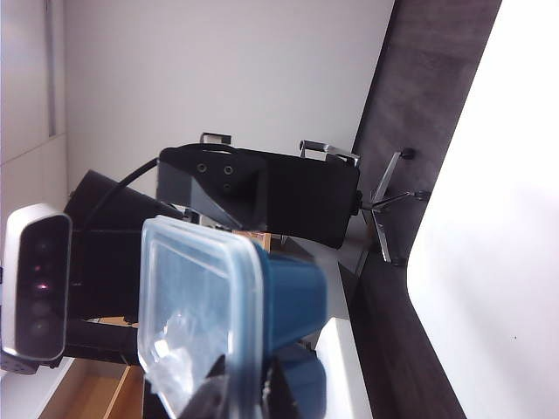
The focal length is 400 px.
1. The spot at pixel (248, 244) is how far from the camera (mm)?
about 111 mm
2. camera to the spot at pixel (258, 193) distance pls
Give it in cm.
about 22.8 cm
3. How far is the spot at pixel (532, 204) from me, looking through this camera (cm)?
about 30.1 cm
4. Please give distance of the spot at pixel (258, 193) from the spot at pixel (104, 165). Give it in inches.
about 144.6 in
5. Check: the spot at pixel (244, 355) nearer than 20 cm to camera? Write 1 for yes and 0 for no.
1
